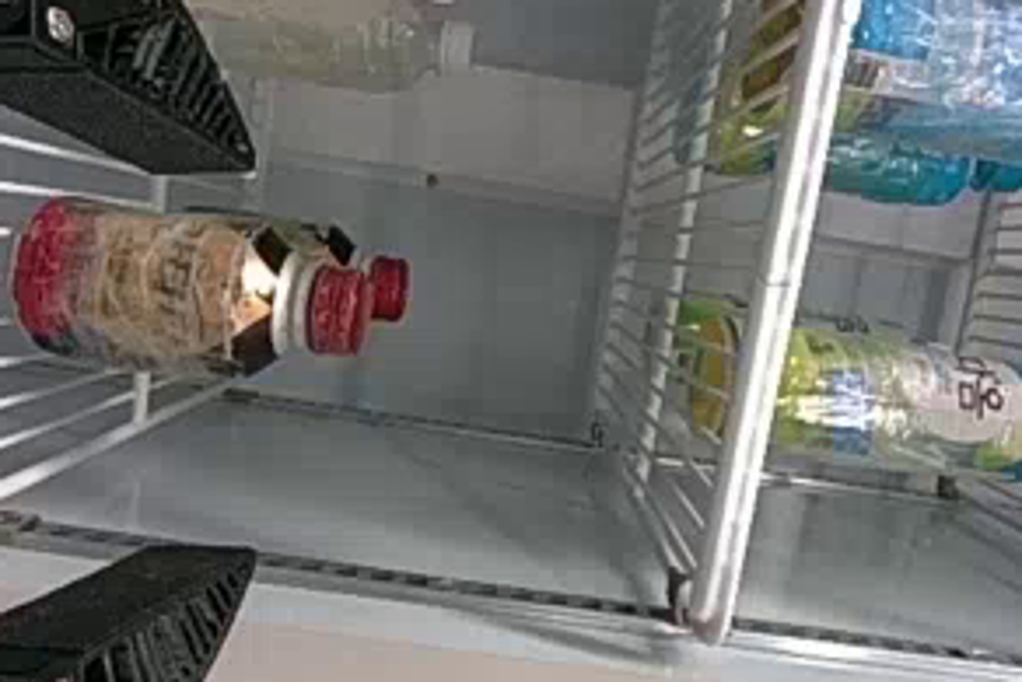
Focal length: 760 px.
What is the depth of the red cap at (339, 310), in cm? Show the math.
Real size: about 3.6 cm
Edges: (339, 267), (339, 354)
Size in the image = 354 - 267 = 87 px
Distance from the camera = focal length * real size / size in the image = 760 * 3.6 / 87 = 31.4 cm
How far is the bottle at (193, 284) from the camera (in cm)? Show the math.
Real size: about 6.6 cm
Edges: (184, 376), (200, 215)
Size in the image = sqrt((200 - 184)^2 + (376 - 215)^2) = 162 px
Distance from the camera = focal length * real size / size in the image = 760 * 6.6 / 162 = 31.0 cm
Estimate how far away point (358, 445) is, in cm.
49.8
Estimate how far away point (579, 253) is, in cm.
59.1
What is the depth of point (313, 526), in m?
0.358
